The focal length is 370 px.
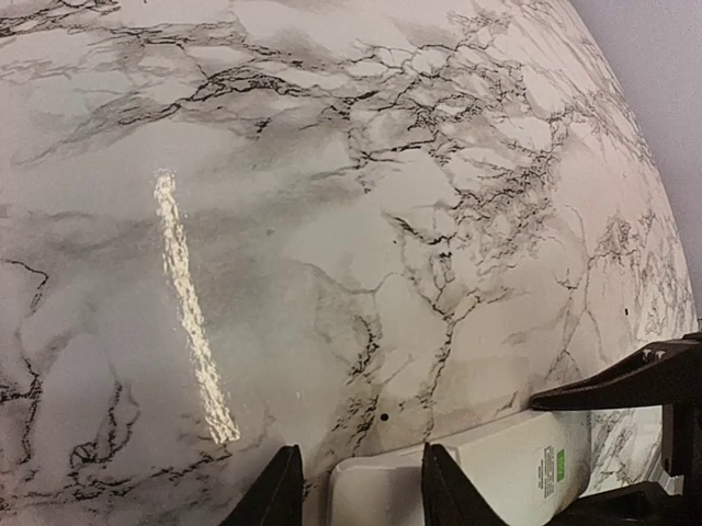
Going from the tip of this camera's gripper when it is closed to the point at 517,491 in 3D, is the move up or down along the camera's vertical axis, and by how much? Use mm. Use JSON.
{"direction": "down", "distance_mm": 31}

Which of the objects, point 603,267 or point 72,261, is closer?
point 72,261

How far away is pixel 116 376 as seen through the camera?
0.261 feet

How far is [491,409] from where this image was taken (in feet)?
0.462

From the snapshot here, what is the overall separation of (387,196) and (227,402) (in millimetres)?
91

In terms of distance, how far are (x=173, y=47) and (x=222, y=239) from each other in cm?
7.6

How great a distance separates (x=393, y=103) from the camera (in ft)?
0.495

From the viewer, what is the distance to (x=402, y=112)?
0.152 meters

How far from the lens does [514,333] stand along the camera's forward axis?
158 mm

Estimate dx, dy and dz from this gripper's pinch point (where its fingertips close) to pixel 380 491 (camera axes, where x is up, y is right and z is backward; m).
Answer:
(-0.011, 0.005, -0.001)

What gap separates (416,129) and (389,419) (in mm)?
119

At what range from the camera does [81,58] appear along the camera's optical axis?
0.087 meters

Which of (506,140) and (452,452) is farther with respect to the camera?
(506,140)

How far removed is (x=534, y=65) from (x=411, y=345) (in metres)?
0.268

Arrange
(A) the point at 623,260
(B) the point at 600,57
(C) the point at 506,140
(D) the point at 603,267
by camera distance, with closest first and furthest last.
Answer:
(C) the point at 506,140
(D) the point at 603,267
(A) the point at 623,260
(B) the point at 600,57

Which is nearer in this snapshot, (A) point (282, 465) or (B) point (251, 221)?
(A) point (282, 465)

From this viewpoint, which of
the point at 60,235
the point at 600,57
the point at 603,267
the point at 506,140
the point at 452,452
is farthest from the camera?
the point at 600,57

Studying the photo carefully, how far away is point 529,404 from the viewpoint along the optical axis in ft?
0.504

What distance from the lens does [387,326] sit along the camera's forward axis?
0.407 ft

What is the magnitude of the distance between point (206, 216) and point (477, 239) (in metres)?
0.112

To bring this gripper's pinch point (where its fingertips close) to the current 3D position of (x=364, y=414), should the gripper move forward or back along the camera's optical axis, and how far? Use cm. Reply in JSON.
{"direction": "forward", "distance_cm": 1.9}

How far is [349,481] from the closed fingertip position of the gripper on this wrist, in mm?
9

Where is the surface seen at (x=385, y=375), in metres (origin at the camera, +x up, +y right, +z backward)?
(-0.035, 0.009, -0.120)

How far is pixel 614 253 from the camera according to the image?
245 mm

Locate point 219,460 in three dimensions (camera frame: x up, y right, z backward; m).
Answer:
(-0.052, -0.038, -0.088)

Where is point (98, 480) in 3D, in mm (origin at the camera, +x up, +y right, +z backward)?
(-55, -68, -70)
